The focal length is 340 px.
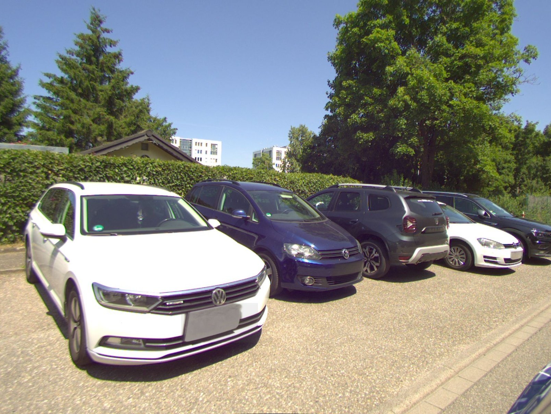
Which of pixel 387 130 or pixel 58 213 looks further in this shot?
pixel 387 130

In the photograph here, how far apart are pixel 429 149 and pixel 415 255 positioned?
48.6 feet

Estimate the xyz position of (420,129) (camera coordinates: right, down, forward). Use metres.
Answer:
(7.75, -3.98, 18.19)

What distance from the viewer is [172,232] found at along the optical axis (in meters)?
3.63

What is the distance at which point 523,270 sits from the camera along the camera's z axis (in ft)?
25.2

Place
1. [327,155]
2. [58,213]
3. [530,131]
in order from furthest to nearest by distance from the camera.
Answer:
1. [530,131]
2. [327,155]
3. [58,213]

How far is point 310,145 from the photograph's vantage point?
26.2m

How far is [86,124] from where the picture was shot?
60.0 feet

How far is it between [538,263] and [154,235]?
9.56 meters

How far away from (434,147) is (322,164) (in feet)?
27.2

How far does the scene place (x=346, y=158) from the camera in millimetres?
23422

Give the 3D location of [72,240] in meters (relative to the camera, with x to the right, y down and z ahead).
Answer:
(-1.96, 0.31, 3.30)

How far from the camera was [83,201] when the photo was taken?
12.1 feet

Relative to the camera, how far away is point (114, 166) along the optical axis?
7.91m

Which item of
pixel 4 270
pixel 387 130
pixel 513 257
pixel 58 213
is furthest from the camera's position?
pixel 387 130

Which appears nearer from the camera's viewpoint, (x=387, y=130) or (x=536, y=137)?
(x=387, y=130)

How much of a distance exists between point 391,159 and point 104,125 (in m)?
16.9

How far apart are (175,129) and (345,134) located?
1672 cm

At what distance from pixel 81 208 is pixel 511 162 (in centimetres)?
5882

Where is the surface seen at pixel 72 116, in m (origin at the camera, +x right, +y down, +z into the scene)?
(-11.07, -4.74, 18.57)

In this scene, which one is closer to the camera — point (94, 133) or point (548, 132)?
point (94, 133)

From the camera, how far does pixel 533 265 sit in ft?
27.6

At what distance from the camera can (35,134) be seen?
59.4ft
